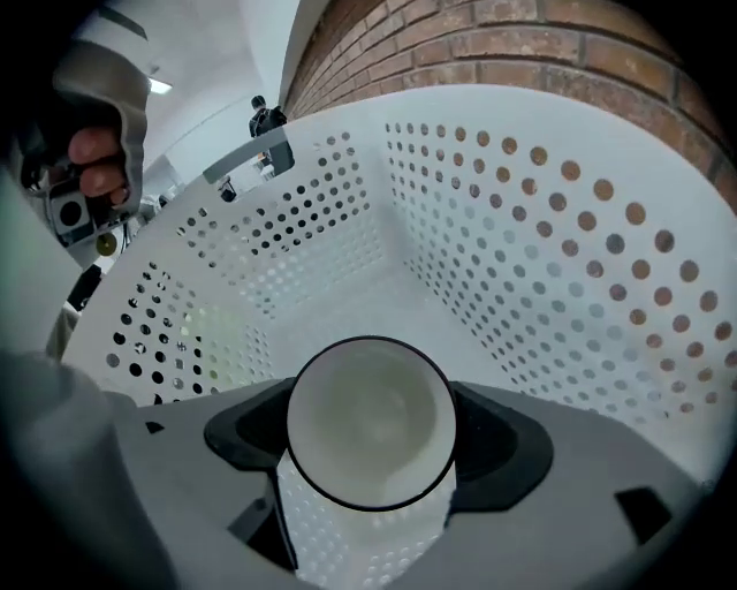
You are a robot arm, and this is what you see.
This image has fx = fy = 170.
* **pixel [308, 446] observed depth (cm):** 7
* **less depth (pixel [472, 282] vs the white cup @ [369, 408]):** white cup @ [369, 408]
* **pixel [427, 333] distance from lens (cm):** 21
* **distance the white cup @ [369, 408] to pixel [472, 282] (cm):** 13
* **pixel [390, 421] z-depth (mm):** 85
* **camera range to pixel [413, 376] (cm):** 9
